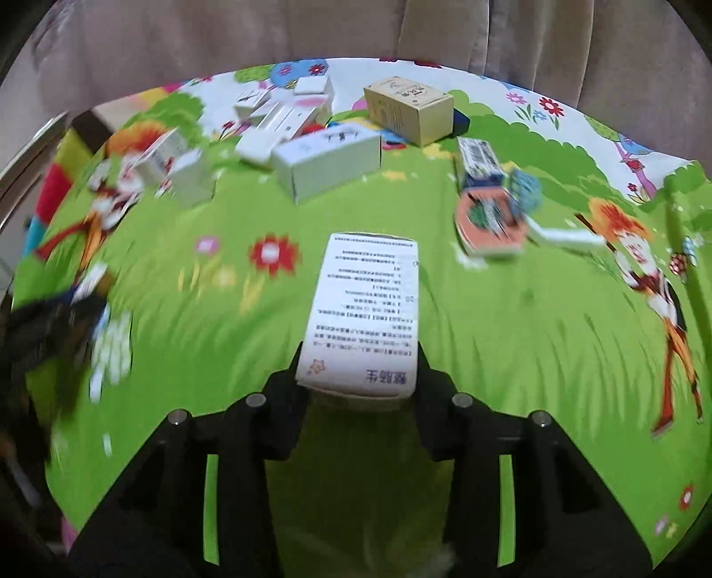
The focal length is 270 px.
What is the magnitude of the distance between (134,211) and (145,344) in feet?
0.618

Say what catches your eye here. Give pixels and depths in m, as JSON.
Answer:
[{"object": "printed box", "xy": [365, 311], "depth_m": 0.098}]

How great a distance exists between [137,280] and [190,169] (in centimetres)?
10.3

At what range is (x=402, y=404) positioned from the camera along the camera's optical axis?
0.282 ft

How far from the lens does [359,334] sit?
0.303 ft

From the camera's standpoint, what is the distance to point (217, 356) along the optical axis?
12.8 centimetres

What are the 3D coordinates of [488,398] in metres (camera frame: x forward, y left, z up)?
(0.110, -0.061, -0.057)

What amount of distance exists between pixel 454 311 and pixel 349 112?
0.306m

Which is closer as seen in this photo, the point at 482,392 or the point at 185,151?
the point at 482,392

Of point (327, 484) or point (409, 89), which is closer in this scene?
point (327, 484)

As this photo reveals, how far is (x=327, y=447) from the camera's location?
10.1cm

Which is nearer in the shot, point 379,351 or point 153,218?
point 379,351

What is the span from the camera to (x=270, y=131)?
23.3 cm

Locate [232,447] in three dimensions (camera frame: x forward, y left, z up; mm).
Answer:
(54, 33, -43)

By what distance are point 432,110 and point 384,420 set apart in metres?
0.263

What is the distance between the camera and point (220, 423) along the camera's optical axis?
0.224ft

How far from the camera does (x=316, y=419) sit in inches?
4.28

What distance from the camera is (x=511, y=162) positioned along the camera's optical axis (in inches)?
9.44
